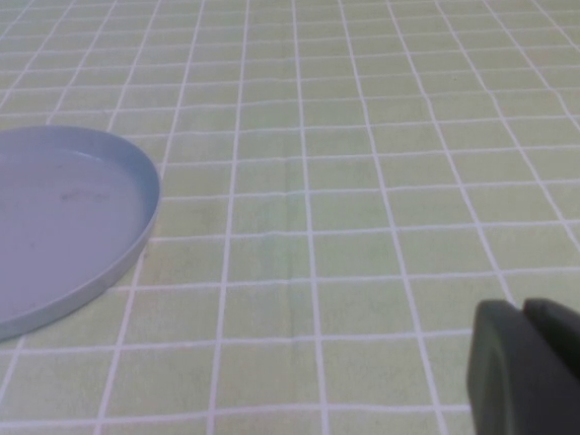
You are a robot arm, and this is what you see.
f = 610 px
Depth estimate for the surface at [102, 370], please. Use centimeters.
29.4
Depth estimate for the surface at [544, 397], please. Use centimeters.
8.0
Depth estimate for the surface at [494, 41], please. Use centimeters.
56.8
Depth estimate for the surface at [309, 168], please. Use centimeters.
42.2
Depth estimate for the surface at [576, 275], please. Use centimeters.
32.9
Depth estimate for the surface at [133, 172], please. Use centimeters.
41.4
